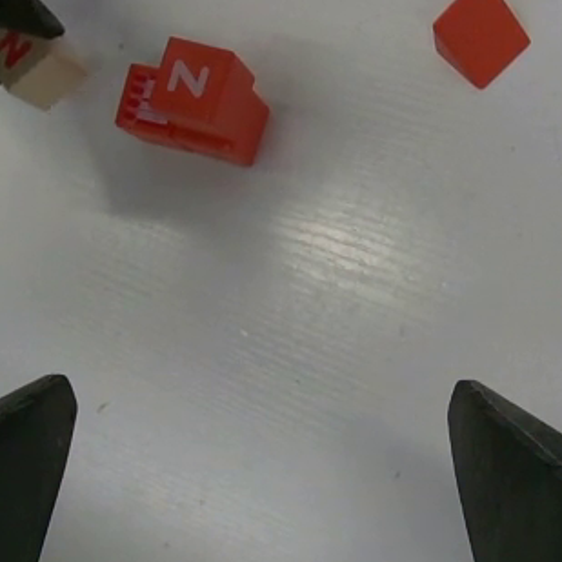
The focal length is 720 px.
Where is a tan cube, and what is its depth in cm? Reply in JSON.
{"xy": [40, 71], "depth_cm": 32.3}
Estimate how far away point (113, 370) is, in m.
0.350
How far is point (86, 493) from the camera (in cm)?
35.0
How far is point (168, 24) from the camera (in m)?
0.350
